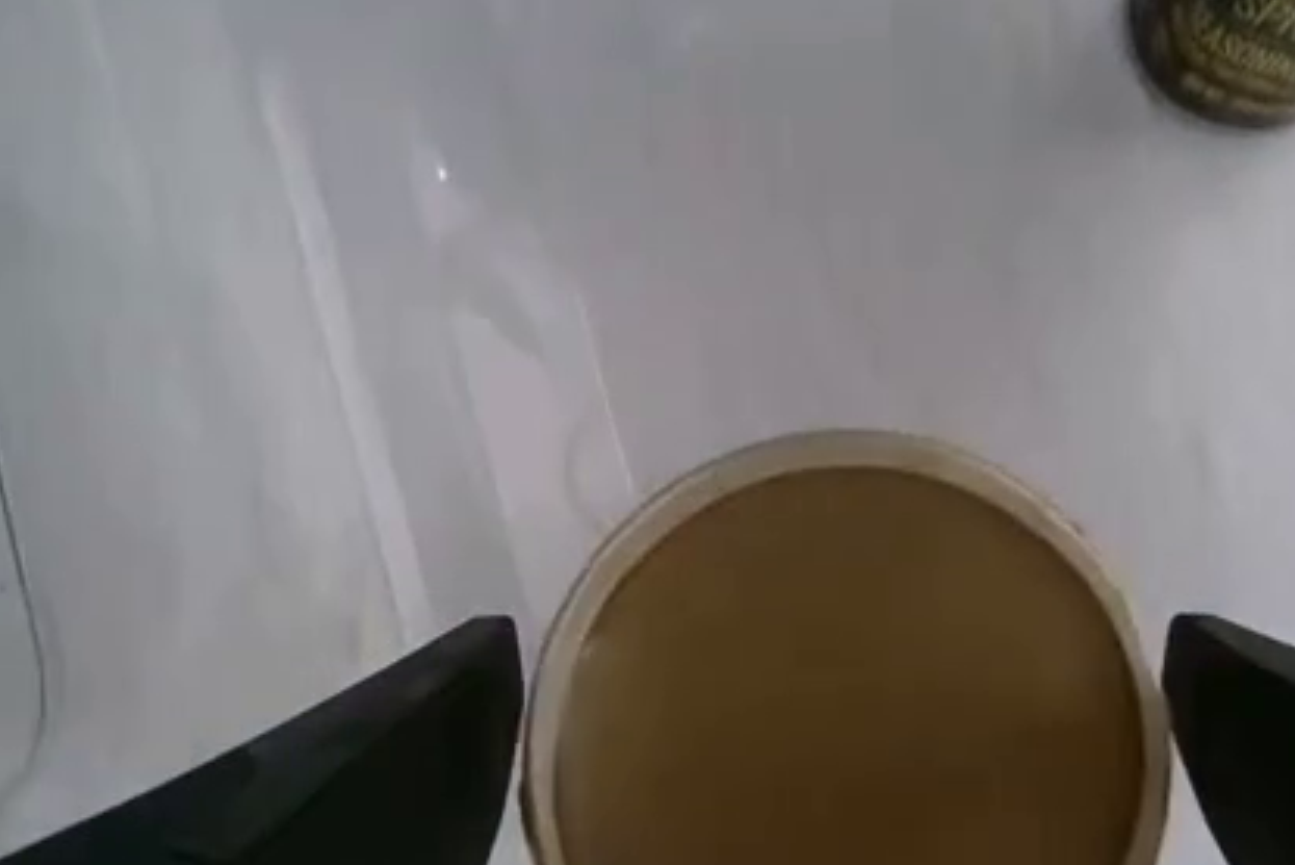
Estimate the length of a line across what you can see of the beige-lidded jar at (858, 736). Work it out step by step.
Actual size ≈ 6.3 cm
Edge pixels: (522, 736), (1168, 736)
Size in the image = 1168 - 522 = 646 px
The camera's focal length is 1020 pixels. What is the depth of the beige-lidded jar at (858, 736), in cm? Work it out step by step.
Depth = focal length × actual size / size in the image = 1020 × 6.3 / 646 = 9.9 cm
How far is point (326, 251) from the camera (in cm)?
21.1
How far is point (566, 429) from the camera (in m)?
0.209
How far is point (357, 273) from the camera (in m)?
0.211
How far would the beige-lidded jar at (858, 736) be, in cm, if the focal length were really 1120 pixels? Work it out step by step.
Depth = focal length × actual size / size in the image = 1120 × 6.3 / 646 = 10.9 cm
